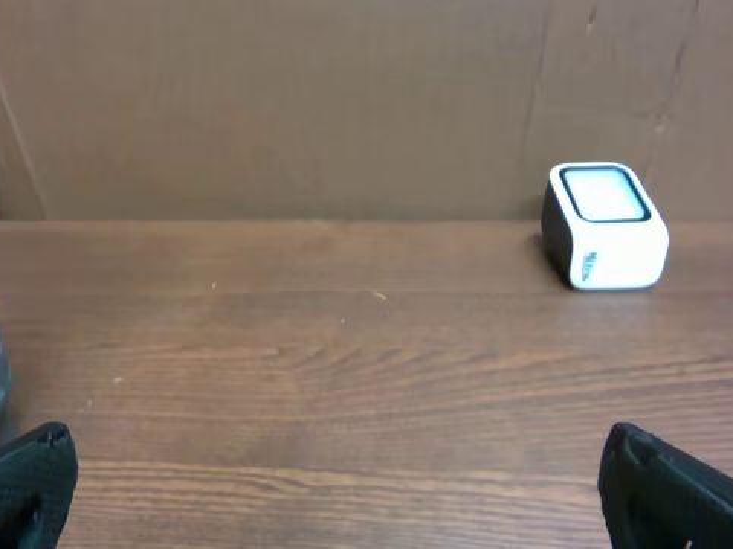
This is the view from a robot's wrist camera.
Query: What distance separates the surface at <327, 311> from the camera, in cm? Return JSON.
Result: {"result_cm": 47.1}
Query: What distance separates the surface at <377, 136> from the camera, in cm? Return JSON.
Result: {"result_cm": 59.4}
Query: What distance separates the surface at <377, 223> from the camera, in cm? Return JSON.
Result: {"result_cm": 63.1}
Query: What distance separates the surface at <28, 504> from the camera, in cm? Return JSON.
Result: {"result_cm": 7.6}
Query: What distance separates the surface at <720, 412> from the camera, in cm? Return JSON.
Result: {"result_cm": 37.4}
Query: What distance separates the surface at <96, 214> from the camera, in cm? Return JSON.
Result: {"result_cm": 65.6}
